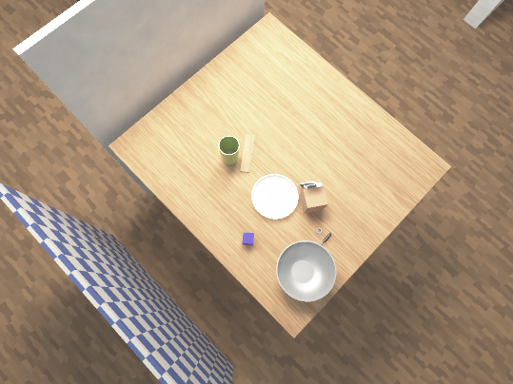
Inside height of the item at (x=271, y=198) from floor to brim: 0.4 in
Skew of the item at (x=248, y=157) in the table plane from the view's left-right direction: 83°
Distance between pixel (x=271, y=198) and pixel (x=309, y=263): 8.8 in
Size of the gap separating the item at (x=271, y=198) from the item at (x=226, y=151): 3.6 in
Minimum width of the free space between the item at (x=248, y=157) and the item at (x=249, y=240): 7.5 in
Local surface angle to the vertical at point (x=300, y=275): 90°
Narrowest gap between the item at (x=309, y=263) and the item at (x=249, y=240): 3.3 in
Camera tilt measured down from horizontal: 73°
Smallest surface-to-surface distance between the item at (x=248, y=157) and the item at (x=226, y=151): 0.5 in
